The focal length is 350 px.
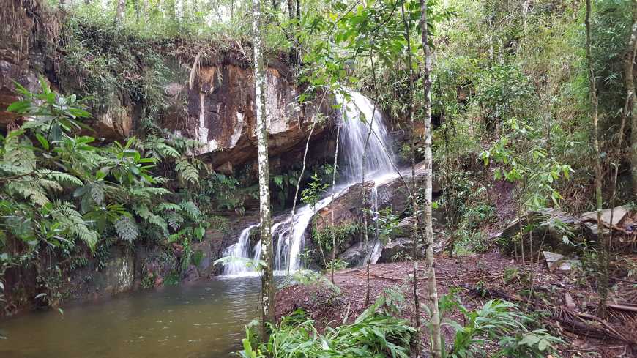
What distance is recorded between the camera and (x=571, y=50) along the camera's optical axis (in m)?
6.23

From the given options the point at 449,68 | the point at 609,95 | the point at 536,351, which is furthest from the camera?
the point at 449,68

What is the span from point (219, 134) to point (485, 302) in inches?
351

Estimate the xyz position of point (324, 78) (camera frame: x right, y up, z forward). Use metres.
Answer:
(0.08, 1.21, 4.26)

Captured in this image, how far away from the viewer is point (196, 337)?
515 cm

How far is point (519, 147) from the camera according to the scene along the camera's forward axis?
5422 millimetres

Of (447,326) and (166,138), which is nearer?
(447,326)

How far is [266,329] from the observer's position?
4195 mm

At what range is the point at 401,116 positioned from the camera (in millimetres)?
12977

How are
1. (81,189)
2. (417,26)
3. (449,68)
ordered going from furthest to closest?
(449,68)
(417,26)
(81,189)

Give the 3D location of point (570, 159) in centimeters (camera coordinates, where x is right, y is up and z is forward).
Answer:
(390, 31, 545)

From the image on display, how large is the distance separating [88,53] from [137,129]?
215 centimetres

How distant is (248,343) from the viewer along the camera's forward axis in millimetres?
2855

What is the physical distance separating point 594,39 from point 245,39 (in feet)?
30.3

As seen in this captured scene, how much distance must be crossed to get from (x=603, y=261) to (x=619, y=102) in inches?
110

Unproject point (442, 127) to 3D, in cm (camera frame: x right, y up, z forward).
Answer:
(226, 93, 641)

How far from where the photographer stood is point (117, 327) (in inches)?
231

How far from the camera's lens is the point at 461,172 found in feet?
22.6

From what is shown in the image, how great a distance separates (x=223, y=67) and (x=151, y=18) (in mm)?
2596

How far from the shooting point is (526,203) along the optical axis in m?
4.01

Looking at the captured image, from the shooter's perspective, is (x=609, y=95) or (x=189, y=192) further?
(x=189, y=192)

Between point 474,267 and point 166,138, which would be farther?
point 166,138

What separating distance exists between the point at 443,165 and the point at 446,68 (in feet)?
7.00
